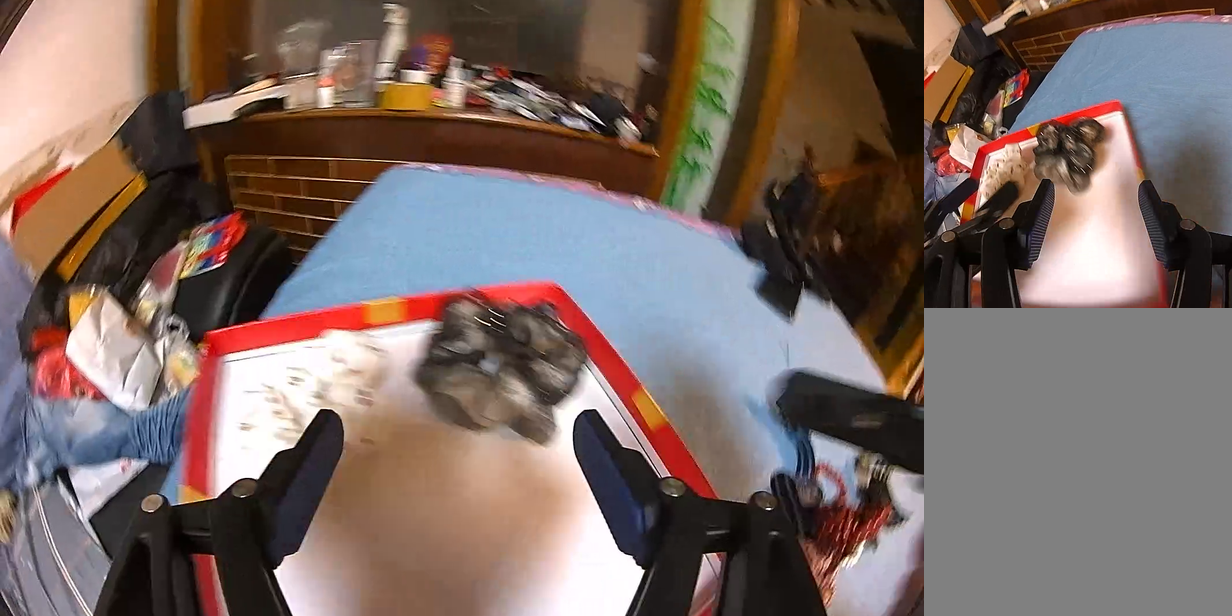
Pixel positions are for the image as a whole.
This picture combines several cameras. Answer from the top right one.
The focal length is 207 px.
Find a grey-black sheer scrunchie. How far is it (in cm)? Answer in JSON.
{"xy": [1069, 154], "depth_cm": 24.6}
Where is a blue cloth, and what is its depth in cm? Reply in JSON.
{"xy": [1200, 87], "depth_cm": 28.9}
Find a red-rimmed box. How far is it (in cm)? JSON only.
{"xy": [1099, 223], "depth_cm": 21.1}
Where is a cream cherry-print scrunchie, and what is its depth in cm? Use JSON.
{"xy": [1005, 164], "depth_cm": 28.2}
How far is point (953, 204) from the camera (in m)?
0.174
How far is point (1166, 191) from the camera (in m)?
0.214
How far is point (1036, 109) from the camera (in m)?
0.406
